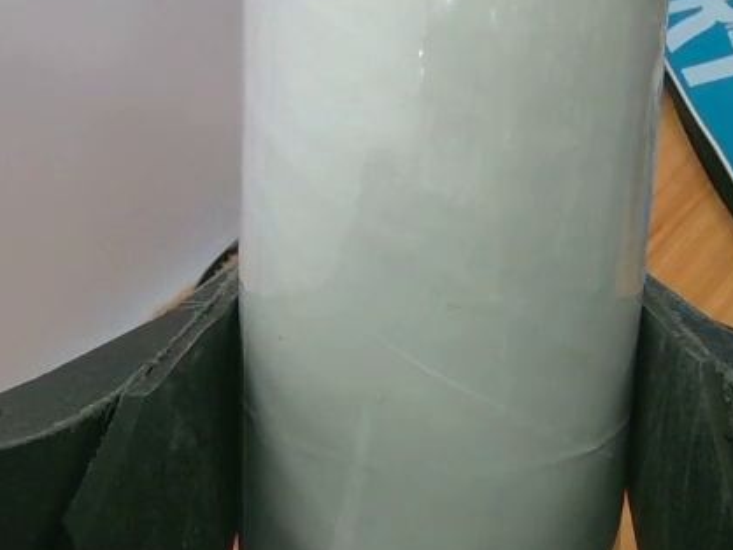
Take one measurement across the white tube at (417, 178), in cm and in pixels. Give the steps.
Actual size ≈ 5.4 cm
Opposite edges: (246, 176), (649, 183)
Size in the image = sqrt((649 - 246)^2 + (183 - 176)^2) = 403 px
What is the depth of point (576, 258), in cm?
9.6
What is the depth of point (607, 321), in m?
0.10
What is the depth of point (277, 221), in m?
0.10
